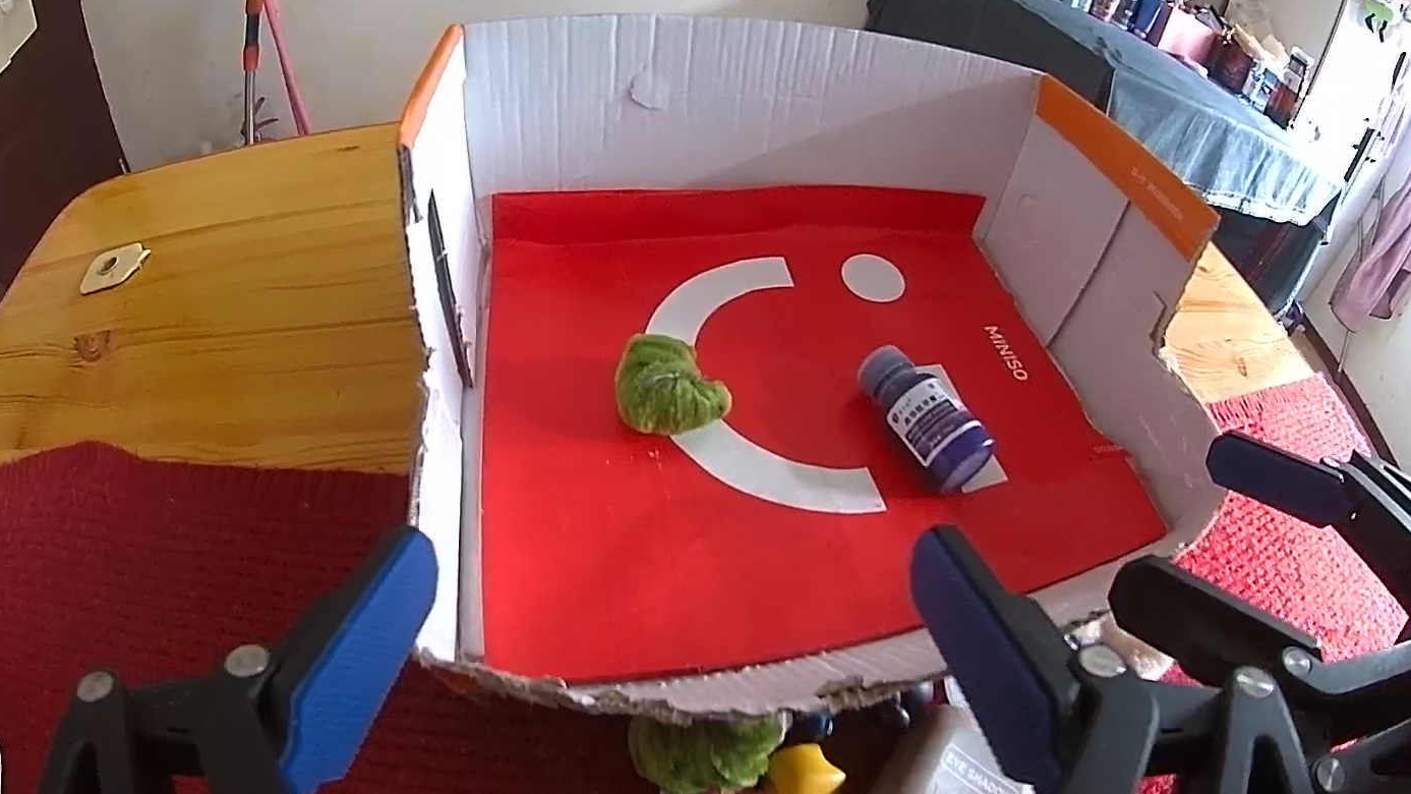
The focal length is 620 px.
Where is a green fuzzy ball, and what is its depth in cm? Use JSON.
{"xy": [668, 387], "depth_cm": 20.4}
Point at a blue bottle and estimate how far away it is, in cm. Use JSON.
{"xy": [927, 417], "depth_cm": 20.4}
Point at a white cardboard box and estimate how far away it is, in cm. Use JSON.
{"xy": [754, 101], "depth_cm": 25.7}
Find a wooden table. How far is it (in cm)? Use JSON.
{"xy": [225, 285], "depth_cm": 25.9}
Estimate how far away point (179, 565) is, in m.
0.160
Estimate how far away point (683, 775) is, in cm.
12.5
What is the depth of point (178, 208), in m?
0.302
